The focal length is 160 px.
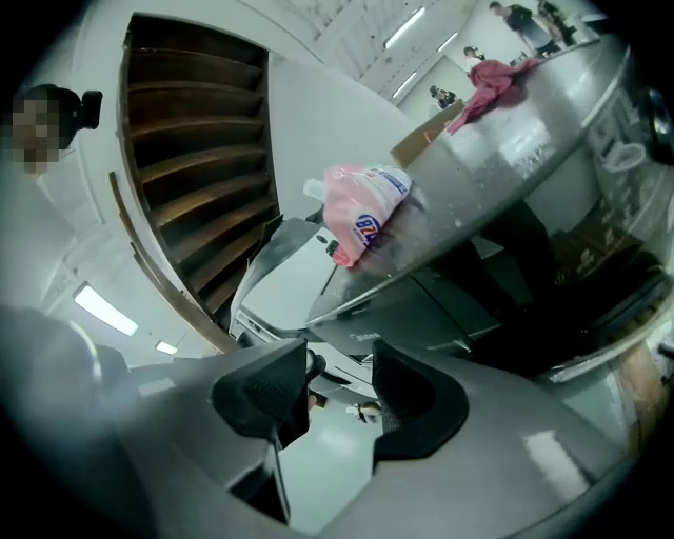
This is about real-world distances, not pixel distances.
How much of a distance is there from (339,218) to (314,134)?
4.908 ft

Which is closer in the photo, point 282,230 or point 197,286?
point 282,230

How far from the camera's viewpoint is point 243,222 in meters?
1.306

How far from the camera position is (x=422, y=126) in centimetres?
64.4

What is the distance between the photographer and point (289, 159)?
1.342 meters

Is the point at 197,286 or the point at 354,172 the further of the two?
the point at 197,286

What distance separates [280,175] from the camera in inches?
57.18

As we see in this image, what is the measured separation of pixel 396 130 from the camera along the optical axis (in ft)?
3.351

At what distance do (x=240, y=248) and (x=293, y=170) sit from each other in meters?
0.921

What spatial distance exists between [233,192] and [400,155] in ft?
4.107

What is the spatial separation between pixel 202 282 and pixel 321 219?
1058 millimetres

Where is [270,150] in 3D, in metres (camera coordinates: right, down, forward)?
(-0.673, -1.137, 1.296)

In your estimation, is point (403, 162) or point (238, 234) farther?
point (238, 234)

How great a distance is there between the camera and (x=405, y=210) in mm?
190

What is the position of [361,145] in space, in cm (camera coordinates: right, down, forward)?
(19.8, -101.2, 115.4)

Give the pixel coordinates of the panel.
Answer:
[404,321]

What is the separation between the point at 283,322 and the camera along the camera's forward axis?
0.511 m

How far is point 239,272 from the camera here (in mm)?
1471
